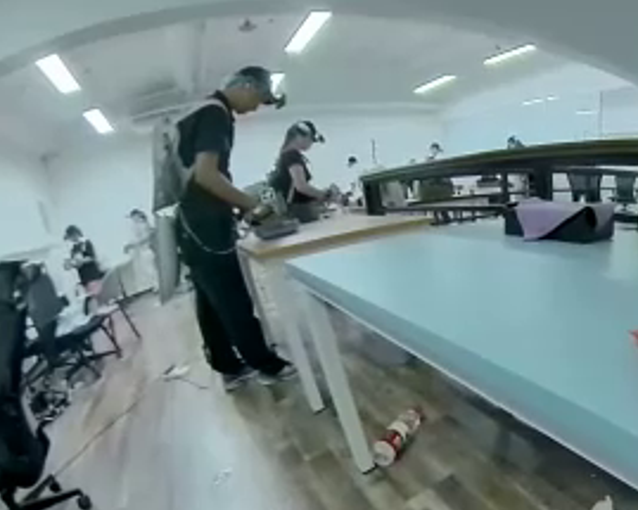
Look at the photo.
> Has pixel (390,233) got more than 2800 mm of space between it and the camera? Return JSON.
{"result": false}
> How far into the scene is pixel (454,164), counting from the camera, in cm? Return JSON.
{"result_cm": 166.2}
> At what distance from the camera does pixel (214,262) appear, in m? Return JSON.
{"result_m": 1.942}
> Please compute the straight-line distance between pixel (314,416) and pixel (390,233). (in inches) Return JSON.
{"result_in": 34.8}
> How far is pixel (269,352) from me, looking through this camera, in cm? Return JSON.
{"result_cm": 212.6}
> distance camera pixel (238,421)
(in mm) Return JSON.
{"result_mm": 1763}
